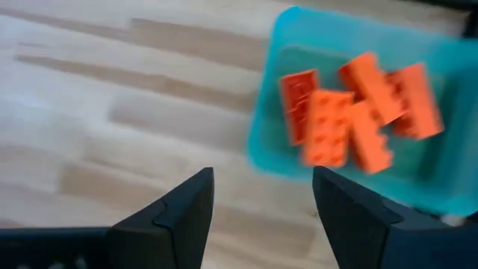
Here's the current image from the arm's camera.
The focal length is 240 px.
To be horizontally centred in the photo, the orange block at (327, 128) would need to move left.
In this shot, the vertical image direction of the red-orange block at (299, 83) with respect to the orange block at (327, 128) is up.
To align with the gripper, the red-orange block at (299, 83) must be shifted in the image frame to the left.
